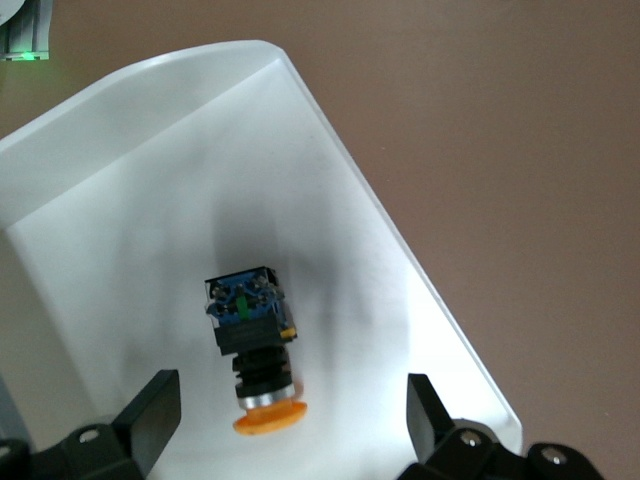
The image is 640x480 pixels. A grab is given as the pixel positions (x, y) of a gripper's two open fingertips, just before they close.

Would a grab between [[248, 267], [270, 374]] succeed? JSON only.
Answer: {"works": false, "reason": "finger_hits_object"}

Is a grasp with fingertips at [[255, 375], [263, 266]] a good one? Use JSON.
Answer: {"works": false, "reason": "finger_hits_object"}

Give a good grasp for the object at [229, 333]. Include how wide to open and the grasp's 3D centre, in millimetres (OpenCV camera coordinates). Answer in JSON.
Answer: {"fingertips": [[215, 352], [318, 332]], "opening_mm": 60, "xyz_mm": [-32, 58, 220]}

